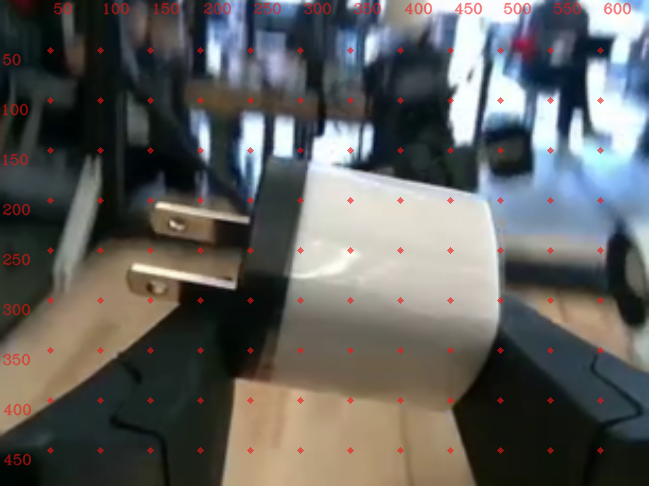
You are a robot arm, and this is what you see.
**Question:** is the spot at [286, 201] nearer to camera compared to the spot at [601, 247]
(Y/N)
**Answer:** Y

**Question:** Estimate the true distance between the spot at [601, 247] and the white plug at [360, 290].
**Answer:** 892 mm

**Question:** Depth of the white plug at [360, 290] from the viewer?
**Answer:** 86 mm

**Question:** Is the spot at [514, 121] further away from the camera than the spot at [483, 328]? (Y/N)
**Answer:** Y

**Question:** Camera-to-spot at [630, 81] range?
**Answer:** 3808 mm

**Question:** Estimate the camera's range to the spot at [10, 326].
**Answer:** 602 mm

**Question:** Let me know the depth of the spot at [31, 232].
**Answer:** 798 mm

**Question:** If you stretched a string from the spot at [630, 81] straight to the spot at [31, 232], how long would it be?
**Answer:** 3874 mm

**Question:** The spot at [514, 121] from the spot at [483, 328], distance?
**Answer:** 546 mm

